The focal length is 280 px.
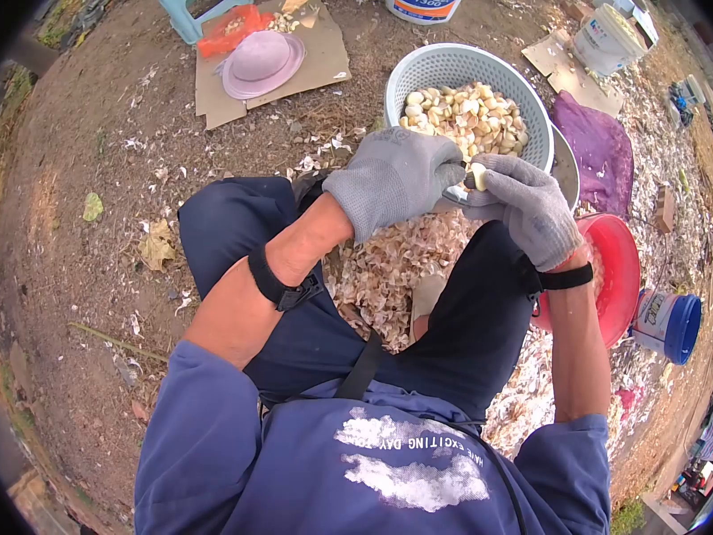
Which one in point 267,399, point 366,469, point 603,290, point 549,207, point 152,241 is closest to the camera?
point 366,469

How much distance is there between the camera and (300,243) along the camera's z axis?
238 millimetres

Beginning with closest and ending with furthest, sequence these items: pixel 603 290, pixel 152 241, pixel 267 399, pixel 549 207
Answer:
pixel 549 207
pixel 267 399
pixel 603 290
pixel 152 241

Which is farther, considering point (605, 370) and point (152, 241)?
point (152, 241)

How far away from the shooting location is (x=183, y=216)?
0.273 metres

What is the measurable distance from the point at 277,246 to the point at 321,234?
0.145 ft

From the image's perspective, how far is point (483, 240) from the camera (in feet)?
1.332

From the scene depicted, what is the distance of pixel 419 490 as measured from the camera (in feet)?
0.635

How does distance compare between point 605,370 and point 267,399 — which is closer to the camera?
point 605,370

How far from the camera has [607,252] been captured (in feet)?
1.650

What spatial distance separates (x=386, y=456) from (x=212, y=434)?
0.171 metres

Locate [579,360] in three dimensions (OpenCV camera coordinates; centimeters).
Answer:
(26.8, 11.1, 23.6)

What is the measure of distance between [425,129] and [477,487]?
0.505 meters

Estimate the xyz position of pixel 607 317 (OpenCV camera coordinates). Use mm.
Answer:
(637, 125, 469)

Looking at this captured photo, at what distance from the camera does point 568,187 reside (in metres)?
0.708

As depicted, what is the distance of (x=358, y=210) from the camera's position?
0.225 metres

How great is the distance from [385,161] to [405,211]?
0.156 ft

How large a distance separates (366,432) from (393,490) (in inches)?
3.01

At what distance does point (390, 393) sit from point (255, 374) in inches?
7.53

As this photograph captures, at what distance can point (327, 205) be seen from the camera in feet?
0.782

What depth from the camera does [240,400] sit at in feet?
0.733

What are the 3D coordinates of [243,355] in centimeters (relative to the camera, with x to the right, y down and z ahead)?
(-12.3, 9.4, 26.9)
